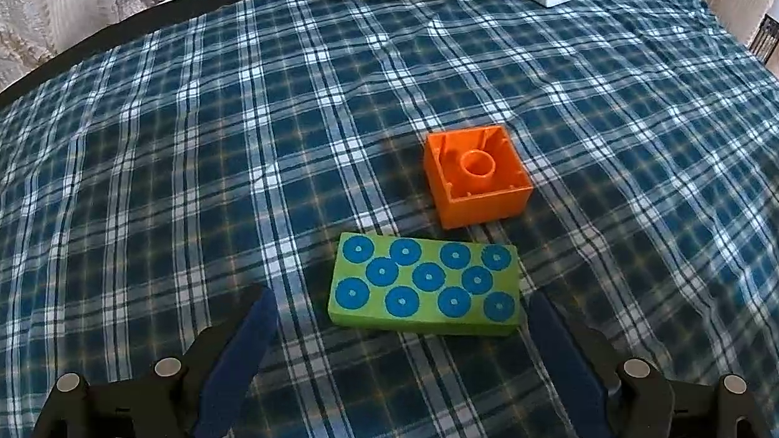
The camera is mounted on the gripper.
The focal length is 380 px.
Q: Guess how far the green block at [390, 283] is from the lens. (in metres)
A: 0.116 metres.
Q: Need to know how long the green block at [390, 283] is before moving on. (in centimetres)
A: 5.9 centimetres.
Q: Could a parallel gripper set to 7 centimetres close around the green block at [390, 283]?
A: Yes.
